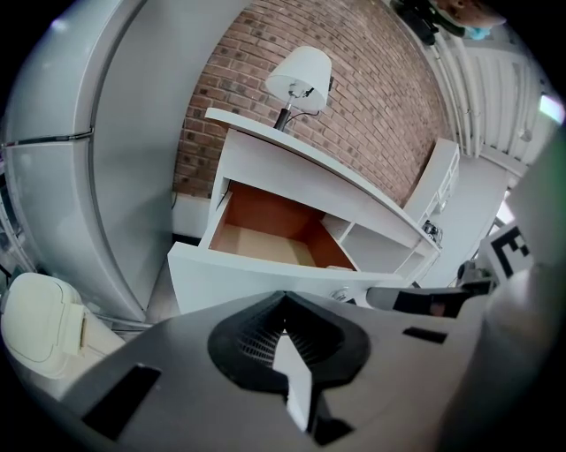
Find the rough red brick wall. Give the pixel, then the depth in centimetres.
371,116, 68.9 centimeters
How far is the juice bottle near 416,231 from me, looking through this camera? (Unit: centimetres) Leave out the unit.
Not visible.
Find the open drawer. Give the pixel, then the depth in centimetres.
264,234, 39.0 centimeters
